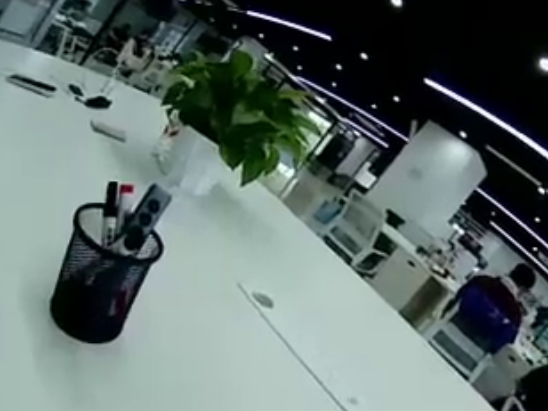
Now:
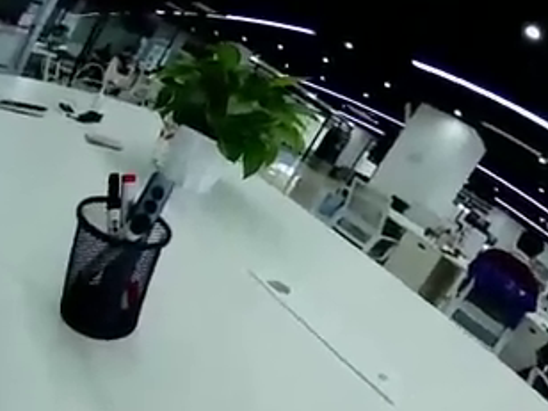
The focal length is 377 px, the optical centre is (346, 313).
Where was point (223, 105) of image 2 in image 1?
[229, 111]
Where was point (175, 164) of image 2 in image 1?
[175, 163]
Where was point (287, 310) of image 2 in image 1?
[269, 325]
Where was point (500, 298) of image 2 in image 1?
[484, 324]
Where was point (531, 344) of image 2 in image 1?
[510, 372]
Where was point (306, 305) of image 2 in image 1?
[288, 321]
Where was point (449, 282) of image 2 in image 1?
[435, 301]
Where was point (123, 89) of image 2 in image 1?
[135, 72]
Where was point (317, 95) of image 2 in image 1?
[326, 100]
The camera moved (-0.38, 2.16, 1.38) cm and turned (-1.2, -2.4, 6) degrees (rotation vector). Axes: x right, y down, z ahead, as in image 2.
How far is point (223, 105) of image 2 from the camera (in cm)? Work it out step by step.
Match in image 1: (229, 111)
Lens distortion: too large to triangulate
Estimated depth ≈ 62.6 cm
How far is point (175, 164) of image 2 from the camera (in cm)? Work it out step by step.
Match in image 1: (175, 163)
Lens distortion: too large to triangulate
Estimated depth ≈ 71.9 cm
